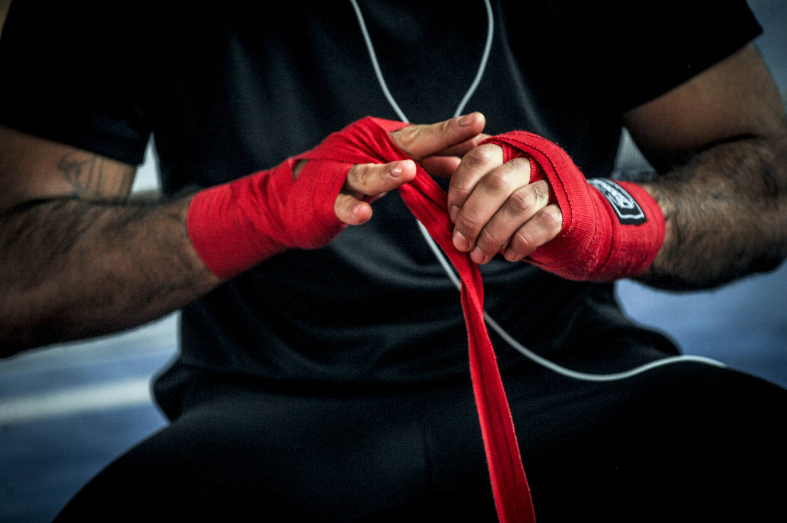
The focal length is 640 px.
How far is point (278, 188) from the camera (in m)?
0.480
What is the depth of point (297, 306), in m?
0.615
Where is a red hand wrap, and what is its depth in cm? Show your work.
Pixel: (589, 216)
Opposite edges: (504, 134), (644, 269)
Size in the image = sqrt((644 - 504)^2 + (269 - 134)^2) = 194 px
Real size: about 13.5 cm
Depth = focal length * real size / size in the image = 640 * 13.5 / 194 = 44.5 cm
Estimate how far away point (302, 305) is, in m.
0.615
